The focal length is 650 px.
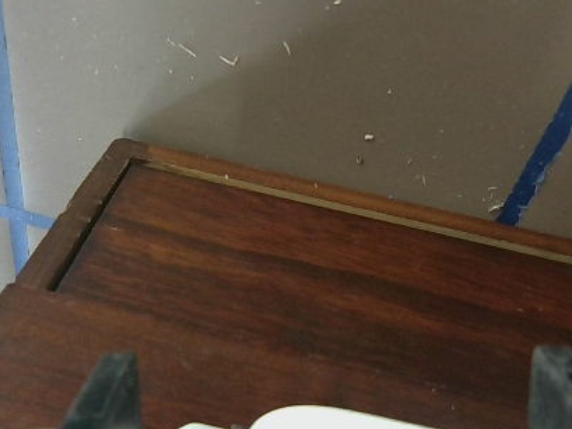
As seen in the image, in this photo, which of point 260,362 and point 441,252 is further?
point 441,252

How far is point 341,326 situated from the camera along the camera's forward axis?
0.794 ft

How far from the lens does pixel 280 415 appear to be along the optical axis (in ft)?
0.571

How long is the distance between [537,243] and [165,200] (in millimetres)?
163

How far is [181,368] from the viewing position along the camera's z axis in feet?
0.702

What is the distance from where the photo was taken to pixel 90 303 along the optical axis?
231mm

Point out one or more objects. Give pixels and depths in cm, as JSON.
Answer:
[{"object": "drawer", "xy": [386, 295], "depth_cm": 25.7}]

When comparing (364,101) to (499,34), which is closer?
(499,34)

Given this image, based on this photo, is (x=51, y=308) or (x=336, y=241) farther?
(x=336, y=241)

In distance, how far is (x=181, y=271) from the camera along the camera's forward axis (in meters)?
0.248

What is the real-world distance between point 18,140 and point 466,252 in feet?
0.712

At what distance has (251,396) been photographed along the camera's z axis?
0.209 metres

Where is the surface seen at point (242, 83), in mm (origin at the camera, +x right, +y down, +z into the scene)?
(-18, -55, 273)

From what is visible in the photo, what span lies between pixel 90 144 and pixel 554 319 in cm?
22.0

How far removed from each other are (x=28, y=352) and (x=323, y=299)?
105 millimetres

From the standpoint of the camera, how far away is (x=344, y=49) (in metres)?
0.254

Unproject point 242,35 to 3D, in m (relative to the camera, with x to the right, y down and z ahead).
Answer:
(-0.017, -0.071, 0.258)

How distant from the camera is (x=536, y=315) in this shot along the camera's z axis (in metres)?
0.264
